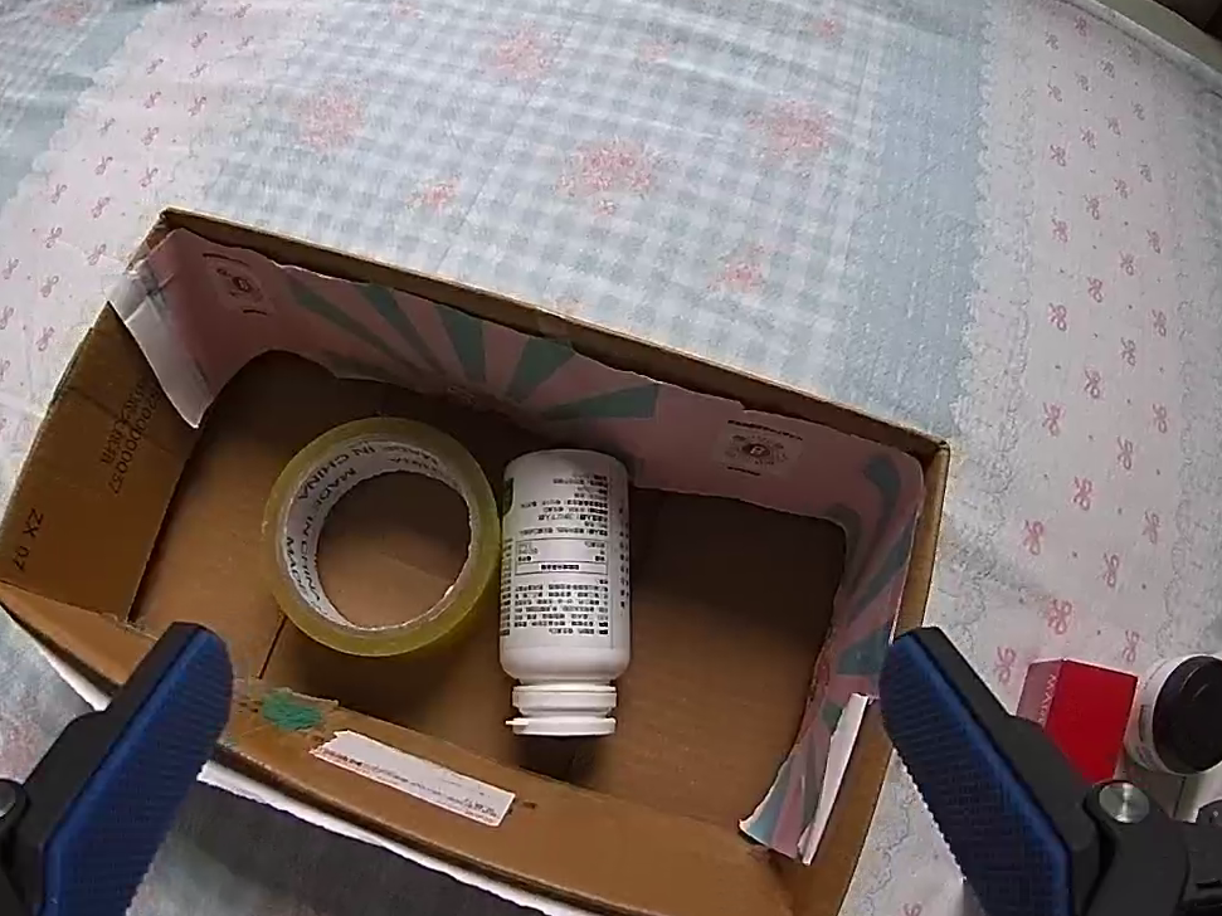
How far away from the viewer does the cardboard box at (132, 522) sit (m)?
0.309
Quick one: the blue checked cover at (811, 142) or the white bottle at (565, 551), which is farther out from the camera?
blue checked cover
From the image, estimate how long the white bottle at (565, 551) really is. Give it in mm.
106
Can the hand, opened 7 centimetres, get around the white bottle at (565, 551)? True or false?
true
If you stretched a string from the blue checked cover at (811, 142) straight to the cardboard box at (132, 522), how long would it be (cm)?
39.8
